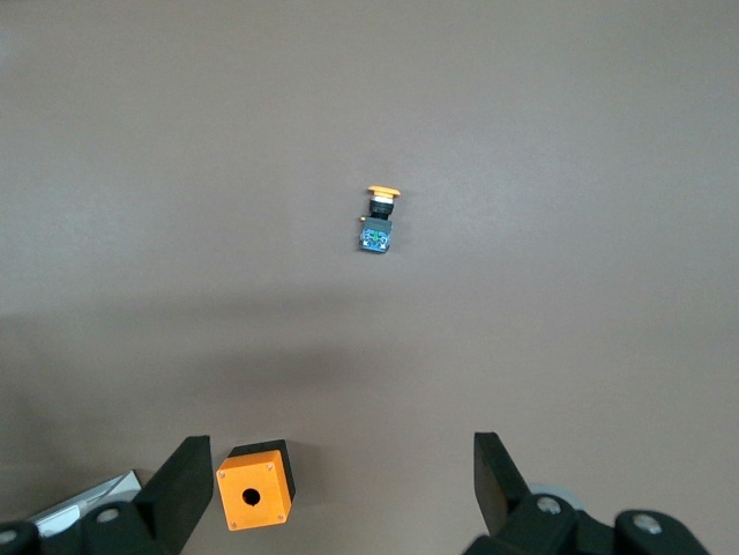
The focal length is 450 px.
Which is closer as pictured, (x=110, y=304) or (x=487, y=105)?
(x=487, y=105)

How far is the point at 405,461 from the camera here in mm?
589

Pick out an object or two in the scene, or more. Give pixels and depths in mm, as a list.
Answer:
- orange-capped button (378, 220): 531 mm

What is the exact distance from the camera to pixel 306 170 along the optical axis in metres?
0.555

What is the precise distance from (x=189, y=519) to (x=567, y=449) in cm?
56.6

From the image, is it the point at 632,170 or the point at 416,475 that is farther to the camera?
the point at 416,475

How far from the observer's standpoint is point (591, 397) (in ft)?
1.880

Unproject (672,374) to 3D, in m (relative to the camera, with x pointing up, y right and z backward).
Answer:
(-0.121, 0.385, -0.567)

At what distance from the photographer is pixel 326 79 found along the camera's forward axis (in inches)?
21.39

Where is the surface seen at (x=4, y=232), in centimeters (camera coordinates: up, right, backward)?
(6.0, -47.6, -57.2)

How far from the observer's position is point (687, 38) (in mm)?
527

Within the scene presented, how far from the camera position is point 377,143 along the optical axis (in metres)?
0.549

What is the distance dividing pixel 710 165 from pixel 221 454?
722mm

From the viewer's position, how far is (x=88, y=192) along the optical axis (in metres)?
0.564

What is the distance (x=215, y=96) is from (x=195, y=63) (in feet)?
0.154

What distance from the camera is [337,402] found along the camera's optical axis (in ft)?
1.913

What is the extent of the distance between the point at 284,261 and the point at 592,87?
1.421 feet
